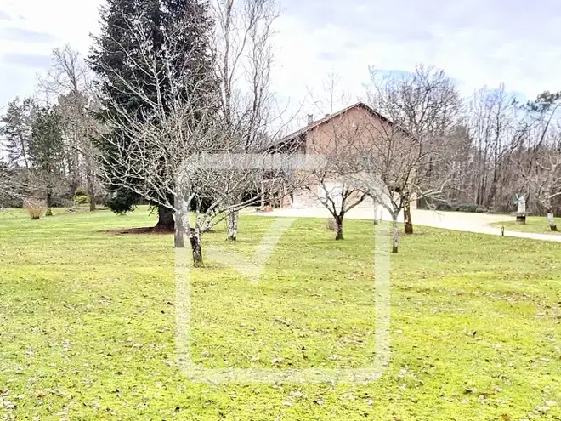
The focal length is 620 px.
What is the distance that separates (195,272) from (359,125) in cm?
1288

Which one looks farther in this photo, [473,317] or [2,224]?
[2,224]

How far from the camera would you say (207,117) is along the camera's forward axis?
824 inches

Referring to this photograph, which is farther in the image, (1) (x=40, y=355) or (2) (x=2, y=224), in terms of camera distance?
(2) (x=2, y=224)

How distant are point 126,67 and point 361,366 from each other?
23.7 metres

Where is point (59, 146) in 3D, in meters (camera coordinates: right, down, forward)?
(-17.63, -4.85, 50.00)

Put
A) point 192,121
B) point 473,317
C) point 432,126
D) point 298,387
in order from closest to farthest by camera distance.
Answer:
point 298,387 < point 473,317 < point 192,121 < point 432,126

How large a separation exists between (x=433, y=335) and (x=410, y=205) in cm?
1627

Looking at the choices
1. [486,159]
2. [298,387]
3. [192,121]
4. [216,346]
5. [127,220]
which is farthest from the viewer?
[486,159]

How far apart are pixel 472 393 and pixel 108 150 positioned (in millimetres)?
24786

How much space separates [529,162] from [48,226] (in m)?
35.6

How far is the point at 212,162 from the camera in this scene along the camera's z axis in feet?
61.1

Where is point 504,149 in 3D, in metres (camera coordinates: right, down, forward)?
(19.00, -4.95, 52.95)

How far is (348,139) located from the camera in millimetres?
25181

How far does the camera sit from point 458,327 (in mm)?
10101

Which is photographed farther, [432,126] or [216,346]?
[432,126]

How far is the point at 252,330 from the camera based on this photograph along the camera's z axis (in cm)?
966

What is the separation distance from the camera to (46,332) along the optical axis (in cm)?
920

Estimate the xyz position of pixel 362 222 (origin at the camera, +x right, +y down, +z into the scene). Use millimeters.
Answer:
(4366, 766, 32857)

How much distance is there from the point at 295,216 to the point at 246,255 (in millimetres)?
16608

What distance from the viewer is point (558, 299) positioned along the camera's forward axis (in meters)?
12.7

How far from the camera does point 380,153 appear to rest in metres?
23.1

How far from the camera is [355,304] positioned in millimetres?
12060
